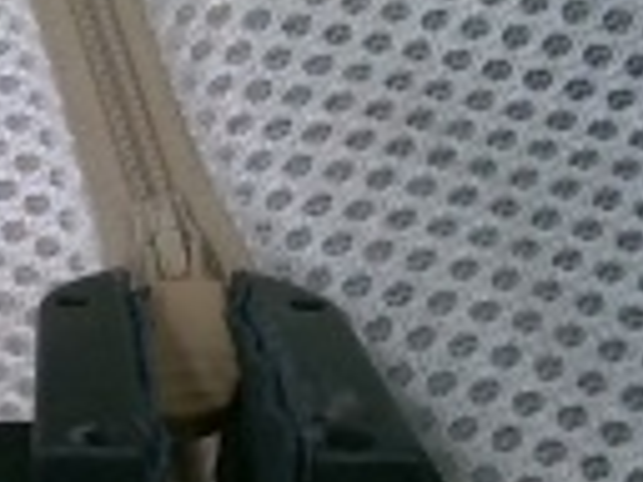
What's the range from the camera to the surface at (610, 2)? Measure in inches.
4.1 in
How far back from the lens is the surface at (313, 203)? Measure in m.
0.108 m
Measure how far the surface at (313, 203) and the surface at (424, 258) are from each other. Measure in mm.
12 mm
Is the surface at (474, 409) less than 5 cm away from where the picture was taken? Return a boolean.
False
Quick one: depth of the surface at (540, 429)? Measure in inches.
3.9 in
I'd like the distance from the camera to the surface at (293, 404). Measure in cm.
8.2 cm
